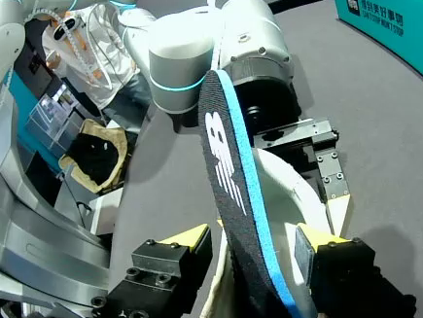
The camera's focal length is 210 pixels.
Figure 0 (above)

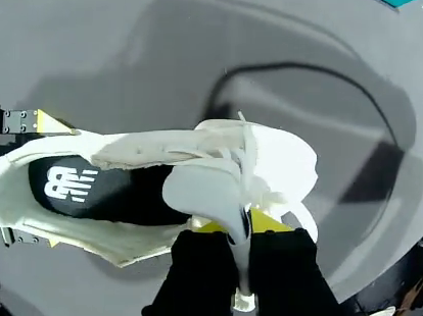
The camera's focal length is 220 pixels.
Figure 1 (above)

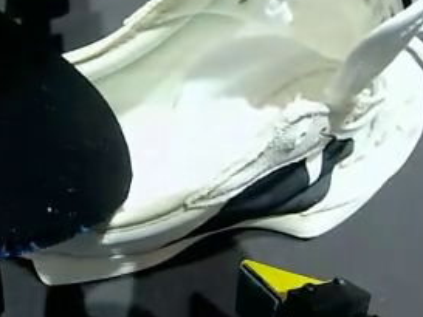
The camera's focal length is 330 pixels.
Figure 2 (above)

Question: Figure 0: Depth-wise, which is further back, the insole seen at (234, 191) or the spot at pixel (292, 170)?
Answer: The spot at pixel (292, 170) sits farther back.

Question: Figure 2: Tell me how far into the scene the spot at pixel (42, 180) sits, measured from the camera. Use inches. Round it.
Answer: Around 3 inches.

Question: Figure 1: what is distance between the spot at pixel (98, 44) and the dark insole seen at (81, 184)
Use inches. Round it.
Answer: Best guess: 6 inches.

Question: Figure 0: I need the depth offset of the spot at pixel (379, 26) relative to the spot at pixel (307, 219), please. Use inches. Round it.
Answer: 5 inches more distance.

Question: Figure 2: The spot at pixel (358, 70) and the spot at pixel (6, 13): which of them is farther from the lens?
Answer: The spot at pixel (6, 13), it's more distant.

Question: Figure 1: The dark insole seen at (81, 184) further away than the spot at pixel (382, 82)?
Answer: No

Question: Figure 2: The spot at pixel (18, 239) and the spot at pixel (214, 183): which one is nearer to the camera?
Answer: The spot at pixel (18, 239), I think.

